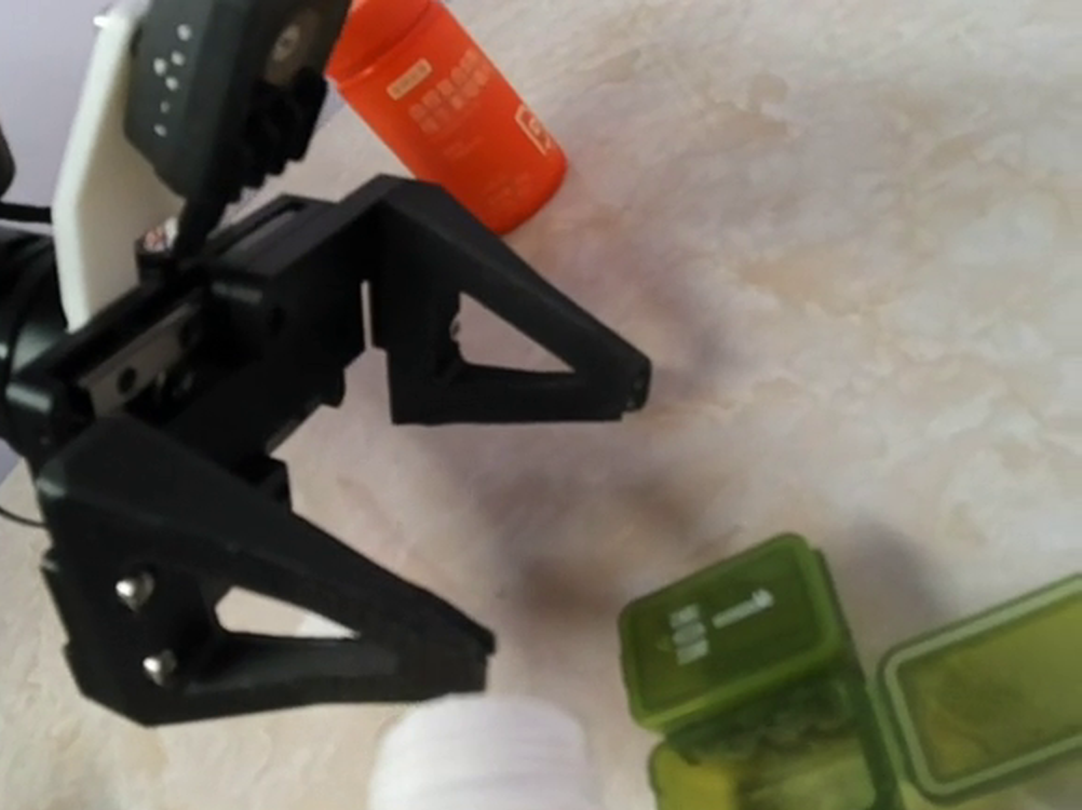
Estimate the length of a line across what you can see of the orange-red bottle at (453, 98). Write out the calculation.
Physical span ≈ 5.0 cm
Edge pixels: (393, 149), (493, 66)
Apparent span = sqrt((493 - 393)^2 + (149 - 66)^2) = 130 px
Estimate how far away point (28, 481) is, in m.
0.633
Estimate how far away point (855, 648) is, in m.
0.172
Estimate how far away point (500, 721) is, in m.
0.095
